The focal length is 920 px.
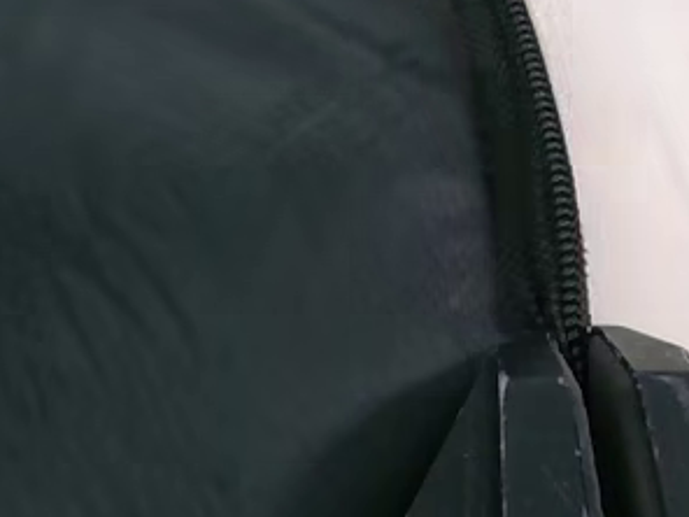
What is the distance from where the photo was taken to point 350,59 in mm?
118

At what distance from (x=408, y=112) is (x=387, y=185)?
1.1 cm

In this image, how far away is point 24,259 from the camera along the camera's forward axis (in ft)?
0.33

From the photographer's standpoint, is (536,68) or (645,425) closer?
(645,425)

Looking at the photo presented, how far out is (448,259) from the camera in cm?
10.4

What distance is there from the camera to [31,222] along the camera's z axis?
104mm

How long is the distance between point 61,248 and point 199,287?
0.01 metres

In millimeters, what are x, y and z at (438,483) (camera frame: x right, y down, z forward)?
(7, 17, 69)

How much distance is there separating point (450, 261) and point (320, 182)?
0.02m

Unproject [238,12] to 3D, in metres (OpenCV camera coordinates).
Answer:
(-0.013, -0.032, 0.123)

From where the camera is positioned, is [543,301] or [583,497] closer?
[583,497]

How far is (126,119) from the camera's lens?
0.11 metres

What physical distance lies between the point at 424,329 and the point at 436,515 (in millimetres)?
35

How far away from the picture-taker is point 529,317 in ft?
0.32

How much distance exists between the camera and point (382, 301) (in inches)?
3.99

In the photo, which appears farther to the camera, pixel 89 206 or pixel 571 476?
pixel 89 206

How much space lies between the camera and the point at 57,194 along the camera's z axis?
0.350ft

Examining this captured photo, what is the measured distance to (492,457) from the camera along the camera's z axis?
6.9 cm

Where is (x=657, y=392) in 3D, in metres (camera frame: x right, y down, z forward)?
(0.026, 0.011, 0.073)

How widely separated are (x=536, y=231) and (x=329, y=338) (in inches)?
1.03
